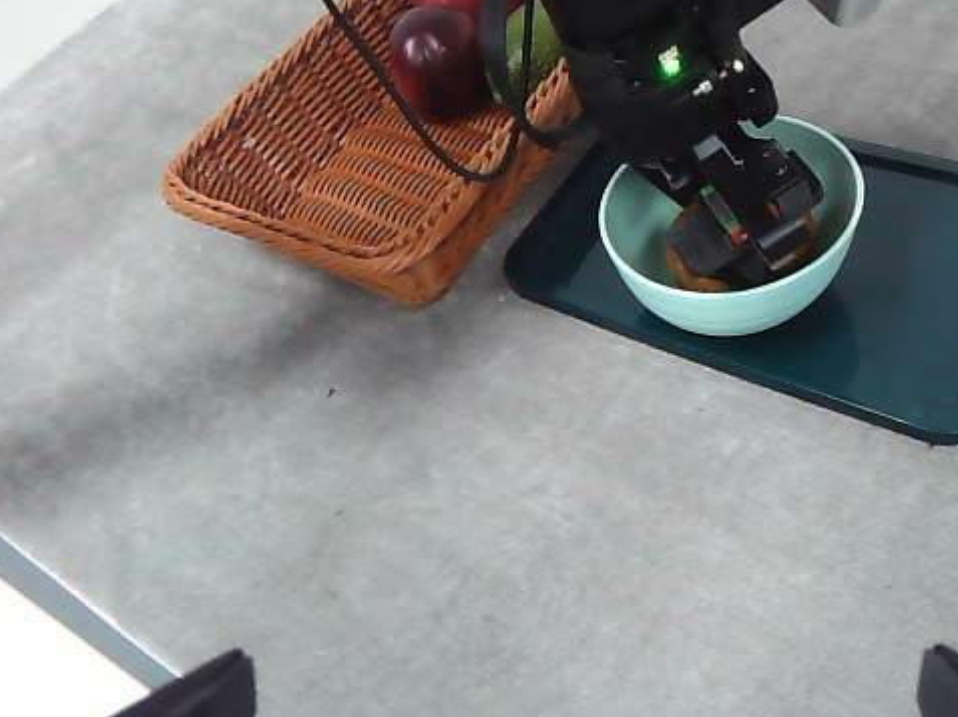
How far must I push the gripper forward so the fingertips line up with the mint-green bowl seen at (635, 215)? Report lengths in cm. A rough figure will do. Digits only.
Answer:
35
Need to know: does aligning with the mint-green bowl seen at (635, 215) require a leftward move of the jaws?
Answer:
no
